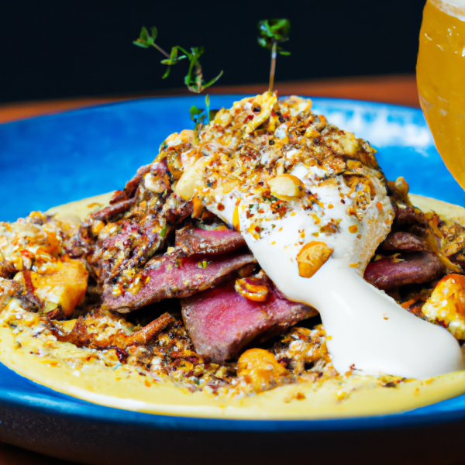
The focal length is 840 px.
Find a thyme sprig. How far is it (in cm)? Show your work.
Pixel: (176, 58)
Endpoints: (140, 32), (211, 84)
Span in the image = √((211 - 140)² + (84 - 32)²) = 88 px
Real span ≈ 4.1 cm
Distance = focal length × real span / span in the image = 840 × 4.1 / 88 = 39.1 cm
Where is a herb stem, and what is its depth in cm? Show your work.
Pixel: (273, 66)
Endpoints: (270, 91), (274, 42)
Span in the image = √((274 - 270)² + (91 - 42)²) = 49 px
Real span ≈ 2.4 cm
Distance = focal length × real span / span in the image = 840 × 2.4 / 49 = 41.1 cm
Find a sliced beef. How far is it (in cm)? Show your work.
Pixel: (176, 279)
Endpoints: (103, 302), (250, 254)
Span in the image = √((250 - 103)² + (302 - 254)²) = 155 px
Real span ≈ 6.4 cm
Distance = focal length × real span / span in the image = 840 × 6.4 / 155 = 34.7 cm
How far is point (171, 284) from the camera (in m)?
0.34
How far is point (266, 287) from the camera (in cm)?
33.6
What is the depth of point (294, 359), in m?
0.32
